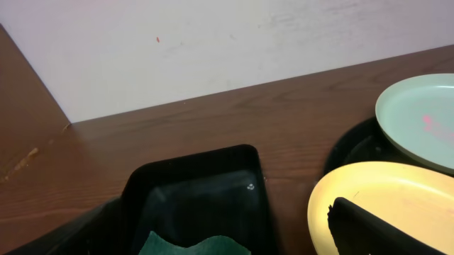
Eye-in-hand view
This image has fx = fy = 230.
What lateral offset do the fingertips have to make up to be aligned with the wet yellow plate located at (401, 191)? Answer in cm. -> right 18.4
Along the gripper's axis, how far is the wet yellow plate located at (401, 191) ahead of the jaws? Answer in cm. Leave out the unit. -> 11.8
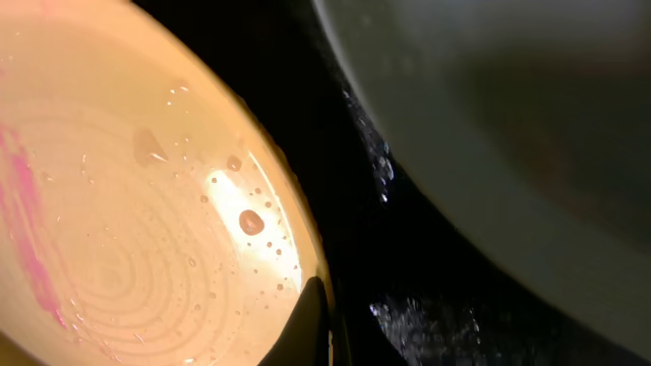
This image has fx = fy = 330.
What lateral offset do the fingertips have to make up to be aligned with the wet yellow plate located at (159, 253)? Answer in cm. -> left 5.4
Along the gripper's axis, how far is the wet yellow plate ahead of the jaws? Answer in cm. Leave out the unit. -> 1.6
